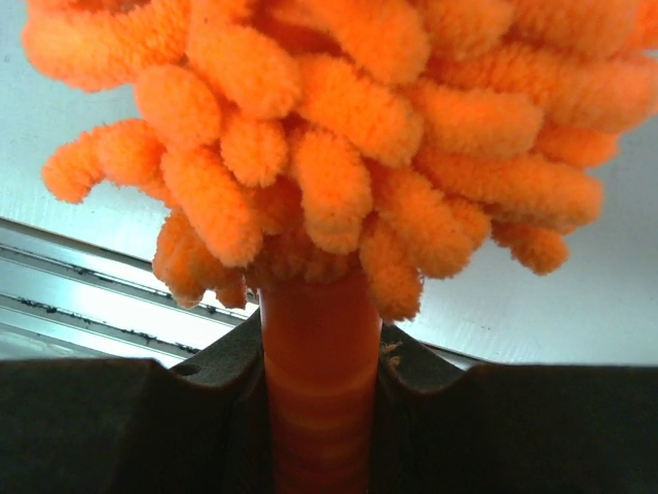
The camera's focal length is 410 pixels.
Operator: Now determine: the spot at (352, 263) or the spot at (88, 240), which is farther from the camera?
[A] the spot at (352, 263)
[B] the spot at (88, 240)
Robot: [B]
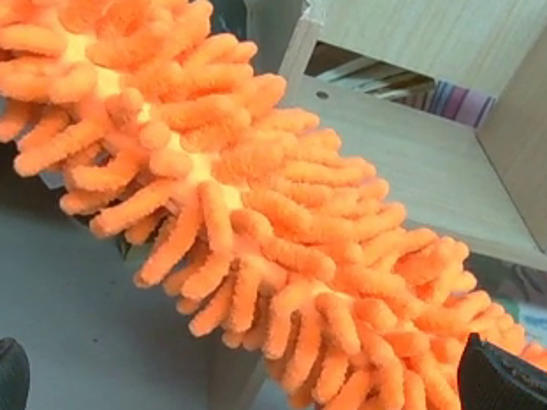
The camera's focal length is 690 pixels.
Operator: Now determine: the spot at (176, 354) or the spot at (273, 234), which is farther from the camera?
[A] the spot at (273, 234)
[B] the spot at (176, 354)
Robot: [B]
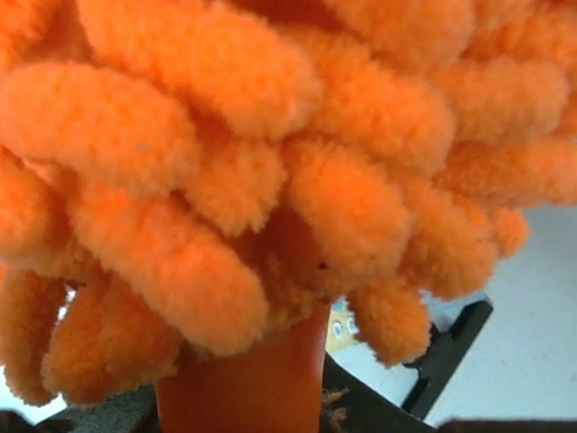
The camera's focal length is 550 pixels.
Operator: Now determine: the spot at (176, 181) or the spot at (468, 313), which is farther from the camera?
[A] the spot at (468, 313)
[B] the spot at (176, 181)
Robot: [A]
